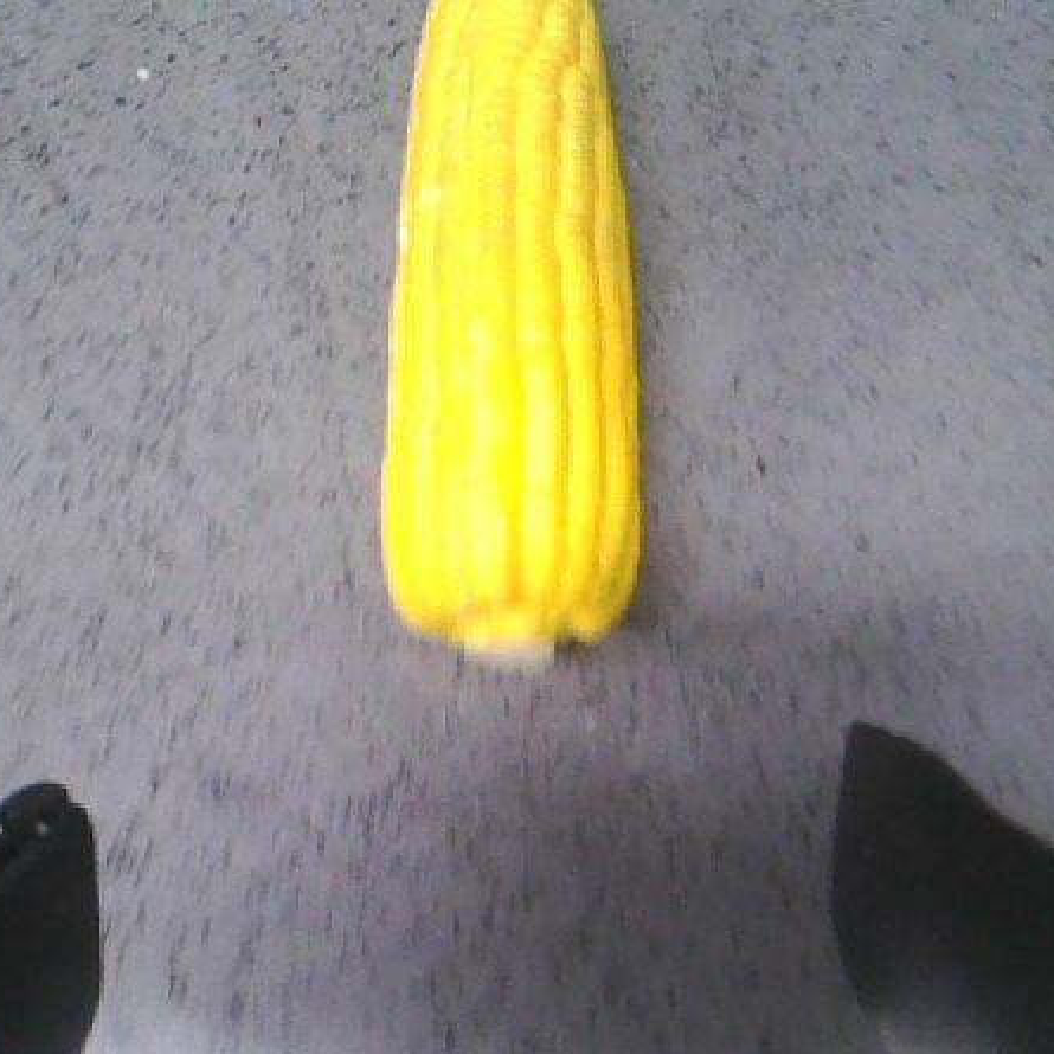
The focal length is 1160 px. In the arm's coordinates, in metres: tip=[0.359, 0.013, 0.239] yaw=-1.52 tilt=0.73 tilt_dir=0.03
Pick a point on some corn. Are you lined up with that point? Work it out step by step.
Corn: at (510, 479)
Where the gripper would land if lowered straight down: (467, 932)
Offset right in the picture ~ 0.009 m
Offset up in the picture ~ 0.077 m
Picture right, in the arm's axes = (cos(yaw), sin(yaw)) = (cos(-1.52), sin(-1.52)) = (0.051, -0.999)
Picture up, in the arm's axes = (-sin(yaw), cos(yaw)) = (0.999, 0.051)
Move = offset right * picture right + offset up * picture up = 0.009 * (0.051, -0.999) + 0.077 * (0.999, 0.051) = (0.077, -0.005) m
New position = tip + move = (0.359, 0.013) + (0.077, -0.005) = (0.436, 0.008) m
Length of the move = sqrt(0.077**2 + (-0.005)**2) = 0.077 m
Lined up (within 0.02 m)? 0.077 >= 0.02, so no
